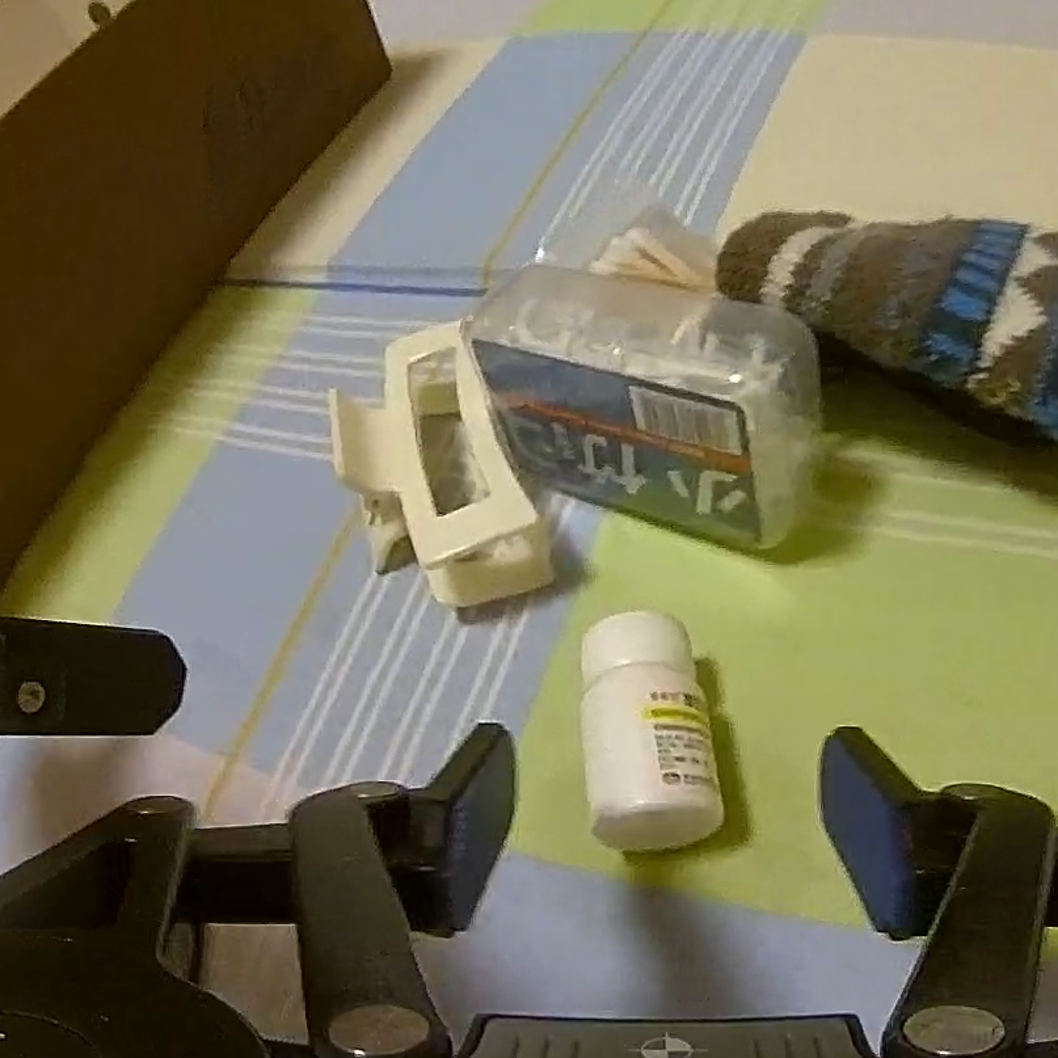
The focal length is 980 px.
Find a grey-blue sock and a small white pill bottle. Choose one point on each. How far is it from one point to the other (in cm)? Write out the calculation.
Grey-blue sock: pixel (1007, 353), depth ≈ 21.4 cm
Small white pill bottle: pixel (649, 732), depth ≈ 19.7 cm
Gap across the image ≈ 11.6 cm
Depth gap = 21.4 - 19.7 = 1.7 cm
Distance = √(gap across the image² + depth gap²) = √(11.6² + 1.7²) = 11.7 cm
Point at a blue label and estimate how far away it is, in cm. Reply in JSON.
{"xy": [653, 420], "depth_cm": 22.5}
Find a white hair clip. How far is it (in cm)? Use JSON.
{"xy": [458, 484], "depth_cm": 24.9}
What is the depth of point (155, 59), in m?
0.299
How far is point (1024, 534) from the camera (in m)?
0.238
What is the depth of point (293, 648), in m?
0.255
